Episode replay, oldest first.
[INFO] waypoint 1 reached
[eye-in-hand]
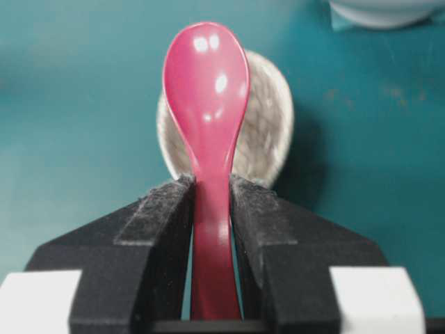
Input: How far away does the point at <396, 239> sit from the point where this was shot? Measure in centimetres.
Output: 19.1 centimetres
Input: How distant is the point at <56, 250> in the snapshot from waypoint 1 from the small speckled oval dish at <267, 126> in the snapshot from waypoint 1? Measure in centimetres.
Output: 14.2 centimetres
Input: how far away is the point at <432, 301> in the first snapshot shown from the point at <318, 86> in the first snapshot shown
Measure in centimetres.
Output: 11.8 centimetres
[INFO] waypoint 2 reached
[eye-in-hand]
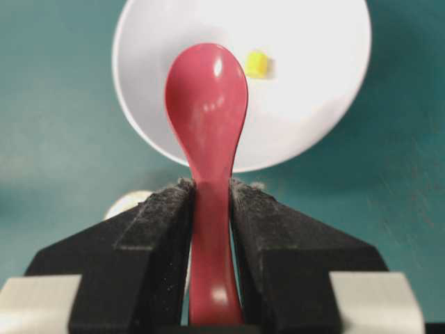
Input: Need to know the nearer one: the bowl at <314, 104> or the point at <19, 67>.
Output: the bowl at <314, 104>
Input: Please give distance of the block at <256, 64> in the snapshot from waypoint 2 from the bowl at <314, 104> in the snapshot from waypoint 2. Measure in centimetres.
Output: 4.8 centimetres
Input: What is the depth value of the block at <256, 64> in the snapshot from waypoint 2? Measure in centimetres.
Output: 29.9 centimetres
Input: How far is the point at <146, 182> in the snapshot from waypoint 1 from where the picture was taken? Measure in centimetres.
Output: 22.6 centimetres
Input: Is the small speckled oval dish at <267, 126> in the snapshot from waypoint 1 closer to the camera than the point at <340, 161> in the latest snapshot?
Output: yes
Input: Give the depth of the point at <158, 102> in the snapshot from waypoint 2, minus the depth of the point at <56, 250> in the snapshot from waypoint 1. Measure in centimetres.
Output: 20.8 centimetres
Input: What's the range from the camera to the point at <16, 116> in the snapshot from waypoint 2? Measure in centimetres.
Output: 36.5 centimetres
